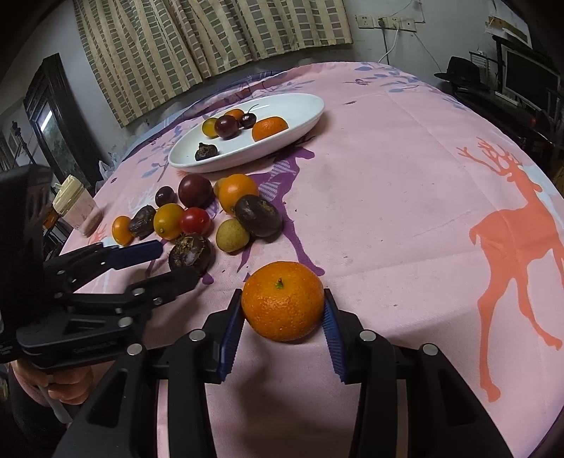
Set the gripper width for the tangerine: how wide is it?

4.1 centimetres

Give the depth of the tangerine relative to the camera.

9.5 centimetres

